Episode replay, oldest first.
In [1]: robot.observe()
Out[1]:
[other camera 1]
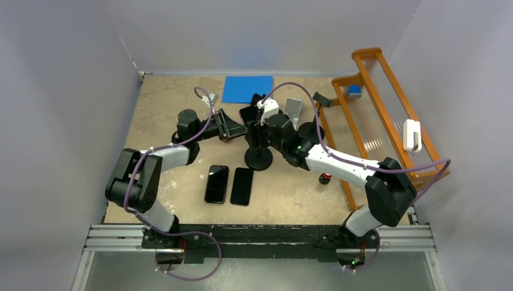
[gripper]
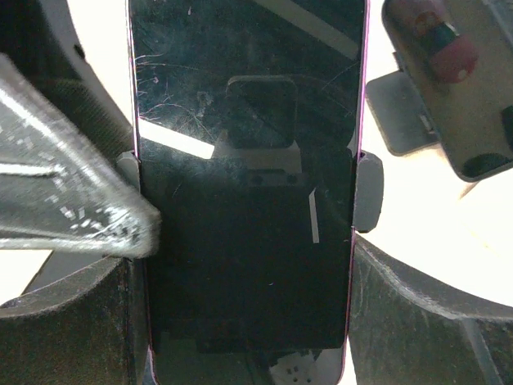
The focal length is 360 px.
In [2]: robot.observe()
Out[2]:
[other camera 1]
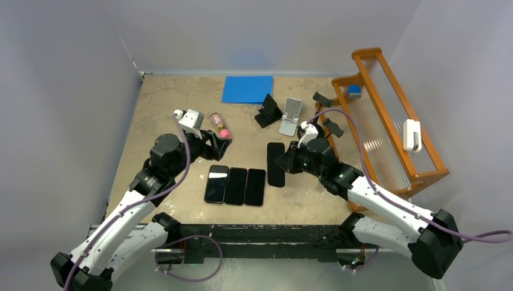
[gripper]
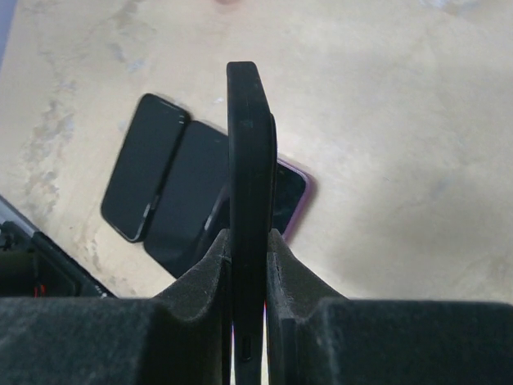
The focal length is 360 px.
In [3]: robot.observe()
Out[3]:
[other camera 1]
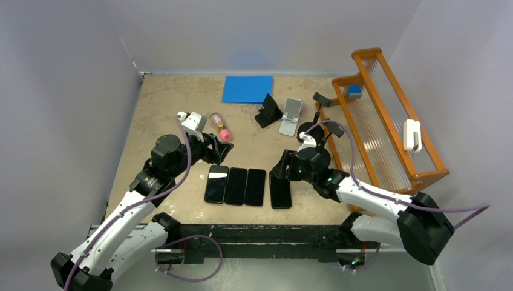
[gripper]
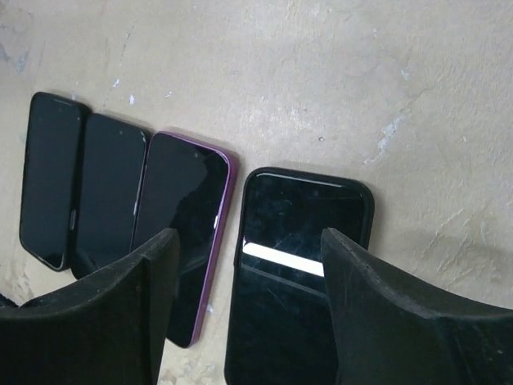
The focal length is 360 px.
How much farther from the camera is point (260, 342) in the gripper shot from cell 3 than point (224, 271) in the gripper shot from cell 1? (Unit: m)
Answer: 0.099 meters
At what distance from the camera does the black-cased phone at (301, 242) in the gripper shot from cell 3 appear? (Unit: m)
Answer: ~0.200 meters
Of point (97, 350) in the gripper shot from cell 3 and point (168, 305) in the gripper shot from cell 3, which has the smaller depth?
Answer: point (97, 350) in the gripper shot from cell 3
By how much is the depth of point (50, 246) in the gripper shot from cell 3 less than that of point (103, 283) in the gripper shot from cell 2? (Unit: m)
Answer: 0.098 meters
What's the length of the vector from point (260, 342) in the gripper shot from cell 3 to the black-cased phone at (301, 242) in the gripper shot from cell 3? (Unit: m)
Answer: ~0.070 meters
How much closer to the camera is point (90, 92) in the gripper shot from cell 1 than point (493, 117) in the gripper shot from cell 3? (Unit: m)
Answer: 0.025 meters
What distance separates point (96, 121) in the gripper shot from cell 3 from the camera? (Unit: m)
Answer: ~0.276 meters
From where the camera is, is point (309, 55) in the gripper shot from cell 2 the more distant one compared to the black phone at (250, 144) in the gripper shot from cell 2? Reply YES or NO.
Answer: YES
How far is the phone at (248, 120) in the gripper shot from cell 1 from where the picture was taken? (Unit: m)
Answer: ~0.107 meters
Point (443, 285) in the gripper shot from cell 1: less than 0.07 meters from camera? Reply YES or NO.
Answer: NO
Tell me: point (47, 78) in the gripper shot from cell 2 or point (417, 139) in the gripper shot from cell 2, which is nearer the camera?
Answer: point (417, 139) in the gripper shot from cell 2
